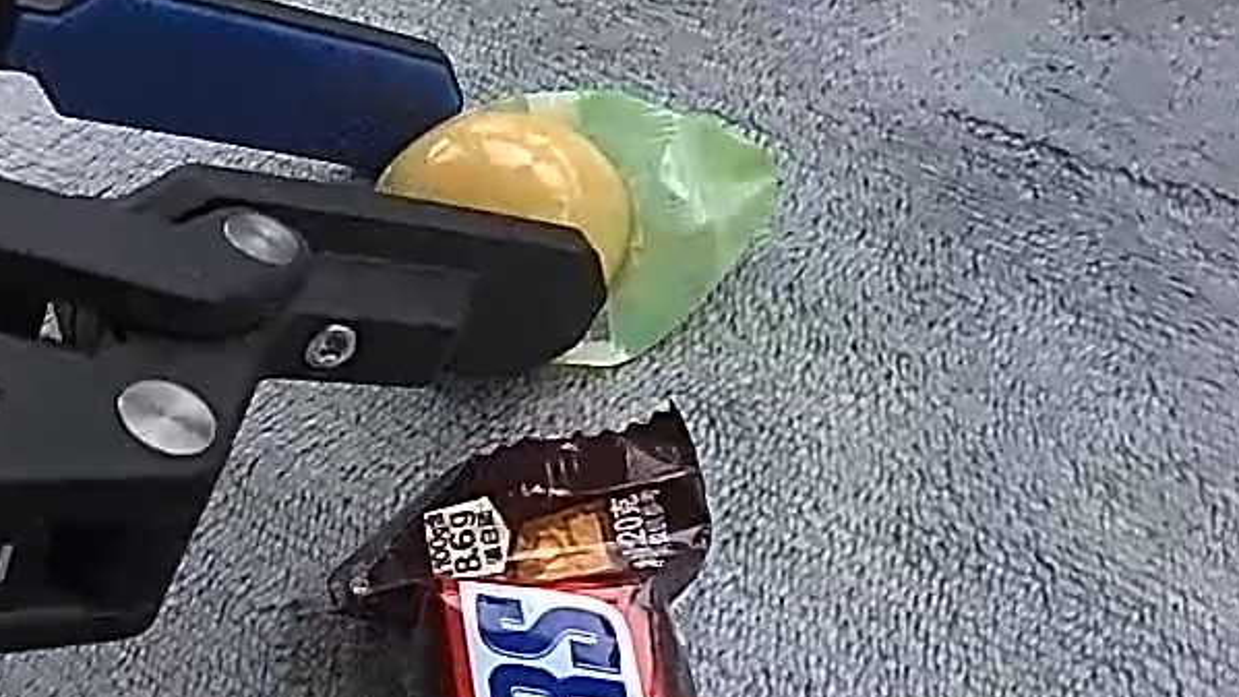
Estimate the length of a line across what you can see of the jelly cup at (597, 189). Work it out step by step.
Actual span: about 3.2 cm
Opposite edges: (507, 100), (705, 296)
Span in the image = sqrt((705 - 507)^2 + (296 - 100)^2) = 279 px
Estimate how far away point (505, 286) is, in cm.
13.0
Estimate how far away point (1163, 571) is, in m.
0.13
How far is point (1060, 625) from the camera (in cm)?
13.3
